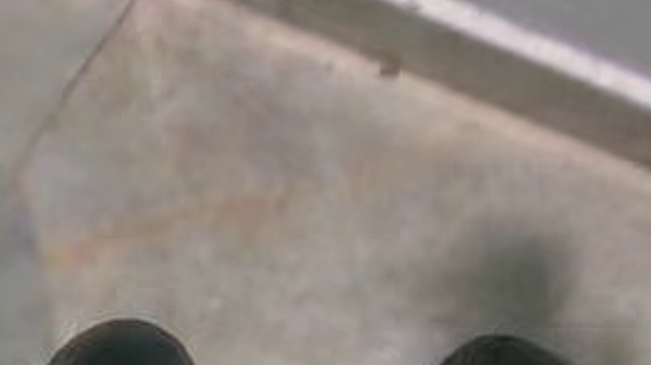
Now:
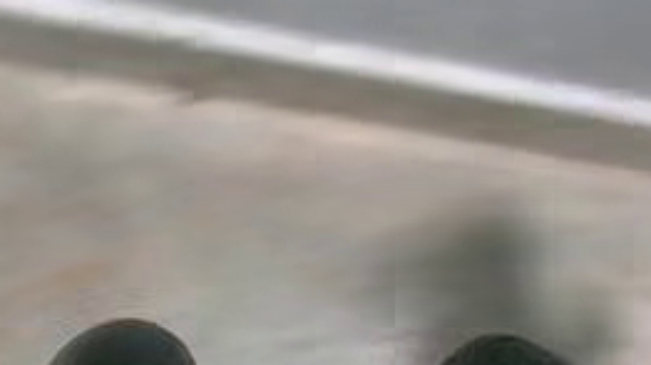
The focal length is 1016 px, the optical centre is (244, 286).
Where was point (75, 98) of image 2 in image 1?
[284, 46]
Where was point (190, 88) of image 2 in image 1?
[391, 58]
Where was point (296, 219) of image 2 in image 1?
[465, 202]
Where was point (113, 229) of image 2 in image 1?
[292, 172]
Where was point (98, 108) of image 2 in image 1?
[302, 59]
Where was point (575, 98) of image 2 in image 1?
out of view
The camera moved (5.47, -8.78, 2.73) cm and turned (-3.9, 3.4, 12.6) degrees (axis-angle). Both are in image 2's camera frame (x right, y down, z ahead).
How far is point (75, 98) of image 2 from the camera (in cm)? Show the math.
In image 1: (284, 46)
Lens distortion: small
Without the rotation = (284, 46) rotated by (3.9, -3.4, -12.6) degrees = (162, -24)
Parallax in y = -24 − 98 = -122 px
Pixels from centre = -24 − 286 = -310 px
Depth = (focal length × move down − pixels from centre × move ahead) ÷ parallax = (1016 × (-8.78) − (-310) × 2.73) ÷ (-122) = (-8920.48 − (-846.3)) ÷ (-122) = -8074.18 ÷ (-122) = 66.2 cm
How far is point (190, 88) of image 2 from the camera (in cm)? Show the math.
In image 1: (391, 58)
Lens distortion: small
Without the rotation = (391, 58) rotated by (3.9, -3.4, -12.6) degrees = (271, -34)
Parallax in y = -34 − 88 = -122 px
Pixels from centre = -34 − 286 = -320 px
Depth = (focal length × move down − pixels from centre × move ahead) ÷ parallax = (1016 × (-8.78) − (-320) × 2.73) ÷ (-122) = (-8920.48 − (-873.6)) ÷ (-122) = -8046.88 ÷ (-122) = 66.0 cm
